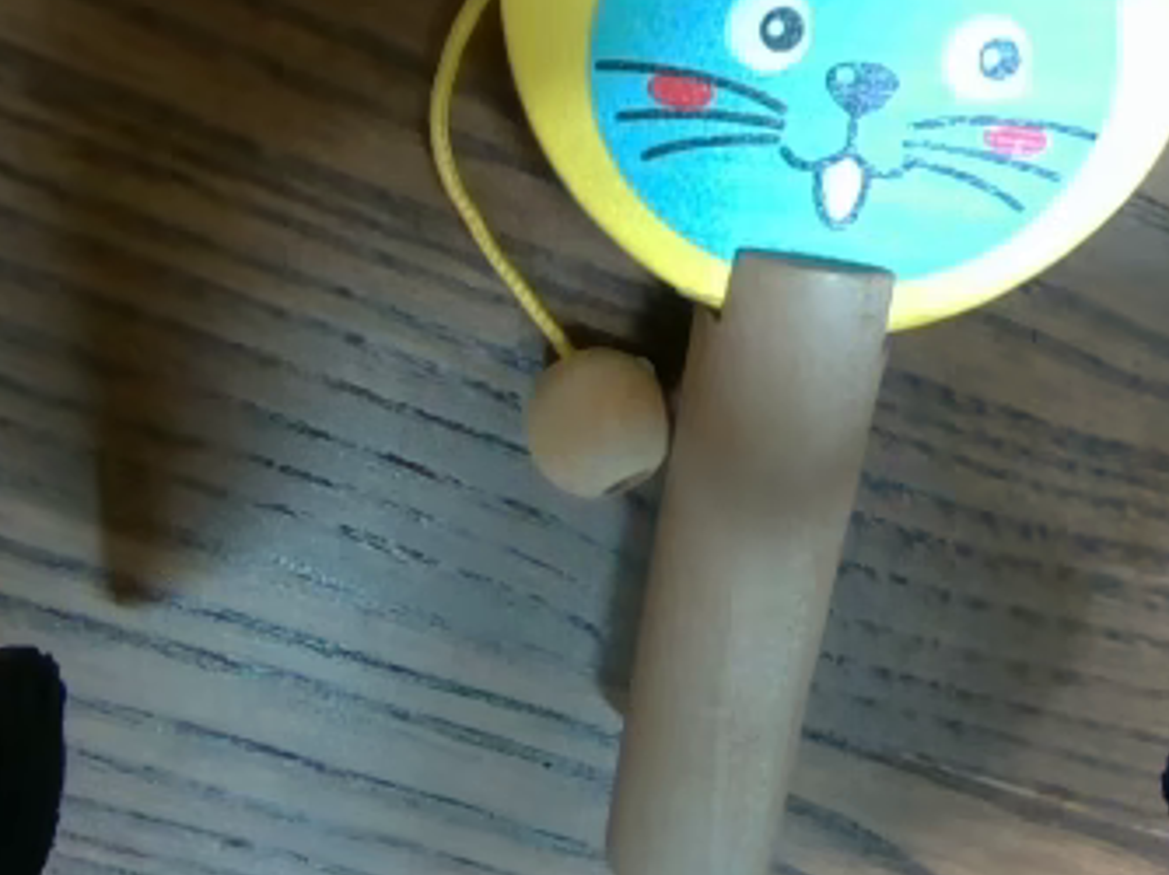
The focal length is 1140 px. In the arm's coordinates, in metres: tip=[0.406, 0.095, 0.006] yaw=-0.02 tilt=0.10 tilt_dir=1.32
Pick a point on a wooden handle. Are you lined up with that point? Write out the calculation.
Wooden handle: at (785, 358)
Where the gripper would land: (610, 707)
Gap right in the picture ≈ 0.012 m
Gap up in the picture ≈ 0.032 m
Picture right, in the arm's axes = (cos(yaw), sin(yaw)) = (cos(-0.02), sin(-0.02)) = (1.000, -0.020)
Picture up, in the arm's axes = (-sin(yaw), cos(yaw)) = (0.020, 1.000)
Move = gap right × picture right + gap up × picture up = 0.012 × (1.000, -0.020) + 0.032 × (0.020, 1.000) = (0.013, 0.032) m
New position = tip + move = (0.406, 0.095) + (0.013, 0.032) = (0.419, 0.127) m
Length of the move = √(0.013² + 0.032²) = 0.035 m
Lined up (within 0.02 m)? 0.035 ≥ 0.02, so no
